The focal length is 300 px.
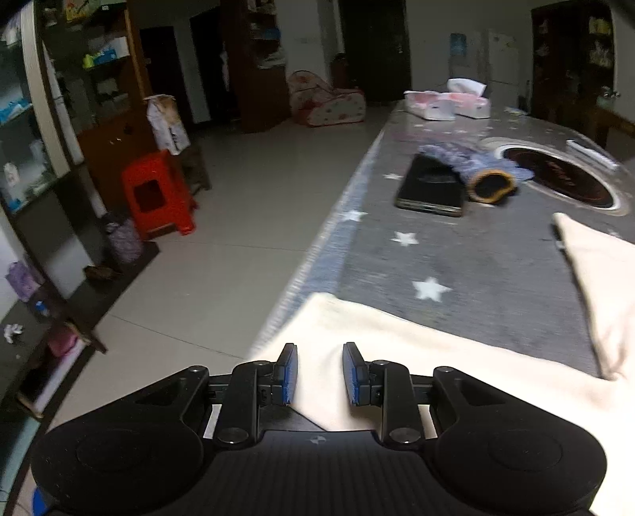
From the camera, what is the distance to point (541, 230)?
24.6 centimetres

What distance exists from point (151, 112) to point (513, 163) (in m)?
2.008

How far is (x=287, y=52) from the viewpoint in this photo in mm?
3158

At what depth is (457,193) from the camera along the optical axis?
0.959 ft

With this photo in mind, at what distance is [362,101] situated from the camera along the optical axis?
9.629 feet

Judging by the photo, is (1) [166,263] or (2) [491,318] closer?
(2) [491,318]

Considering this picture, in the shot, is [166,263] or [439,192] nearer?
[439,192]

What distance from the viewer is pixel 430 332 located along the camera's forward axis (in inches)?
6.66

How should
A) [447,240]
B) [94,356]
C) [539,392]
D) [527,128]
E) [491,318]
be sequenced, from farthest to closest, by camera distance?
[94,356]
[527,128]
[447,240]
[491,318]
[539,392]

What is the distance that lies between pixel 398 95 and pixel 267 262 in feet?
13.466

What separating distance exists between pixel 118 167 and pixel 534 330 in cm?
202.2

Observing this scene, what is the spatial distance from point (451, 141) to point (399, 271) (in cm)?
40.1

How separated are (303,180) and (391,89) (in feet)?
10.589

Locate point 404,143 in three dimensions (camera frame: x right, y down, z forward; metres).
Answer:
(0.151, -0.241, 0.469)

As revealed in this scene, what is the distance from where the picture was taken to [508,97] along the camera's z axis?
300.2 cm

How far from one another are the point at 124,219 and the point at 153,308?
0.561 meters

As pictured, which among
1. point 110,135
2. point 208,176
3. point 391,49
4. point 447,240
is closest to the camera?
point 447,240

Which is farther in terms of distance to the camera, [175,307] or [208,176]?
[208,176]

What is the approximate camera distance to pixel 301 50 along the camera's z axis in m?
3.134

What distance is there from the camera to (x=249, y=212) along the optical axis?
1751 mm

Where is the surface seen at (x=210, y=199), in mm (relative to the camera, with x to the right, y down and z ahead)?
(-795, -584, 2000)

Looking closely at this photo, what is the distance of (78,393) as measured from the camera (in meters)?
0.880

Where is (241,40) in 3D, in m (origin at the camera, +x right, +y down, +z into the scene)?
(-0.944, -2.881, 2.593)
